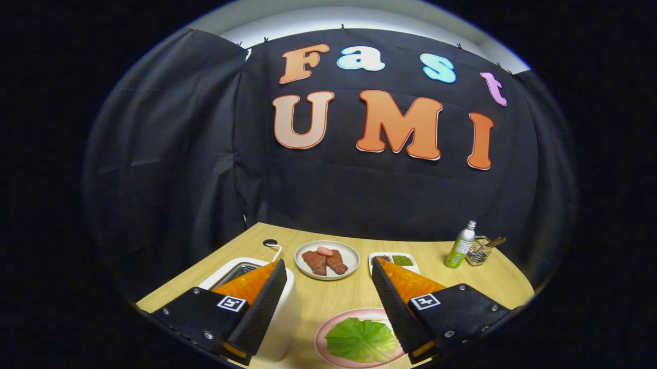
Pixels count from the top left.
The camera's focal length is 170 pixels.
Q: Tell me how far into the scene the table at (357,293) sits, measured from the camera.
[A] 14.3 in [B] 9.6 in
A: A
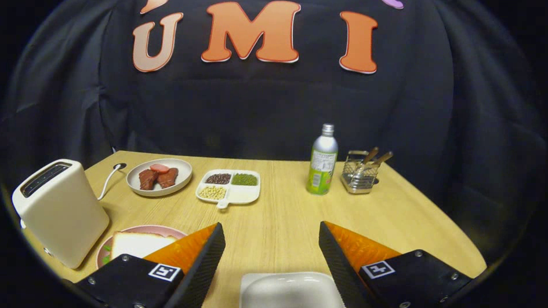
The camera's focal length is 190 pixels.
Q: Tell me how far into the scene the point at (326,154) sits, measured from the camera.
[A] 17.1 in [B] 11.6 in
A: A
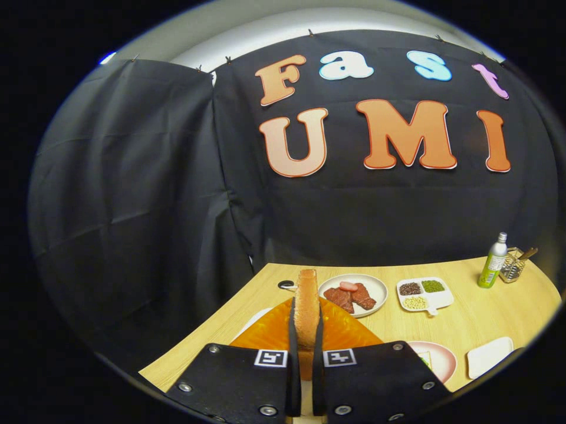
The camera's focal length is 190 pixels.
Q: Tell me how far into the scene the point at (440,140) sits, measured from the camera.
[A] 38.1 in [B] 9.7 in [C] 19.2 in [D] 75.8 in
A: C
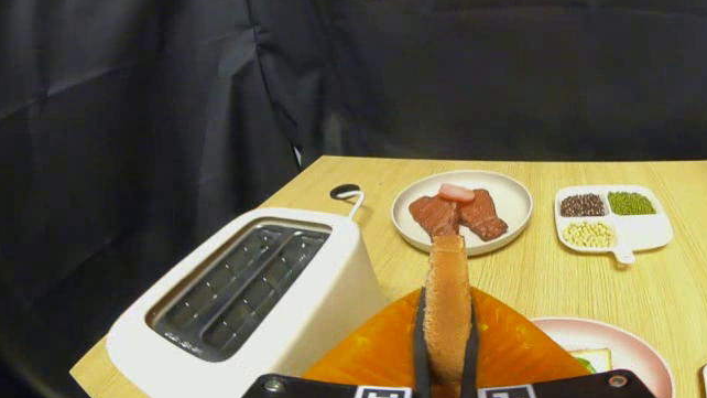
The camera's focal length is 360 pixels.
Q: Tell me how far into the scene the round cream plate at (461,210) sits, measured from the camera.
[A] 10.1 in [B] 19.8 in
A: B
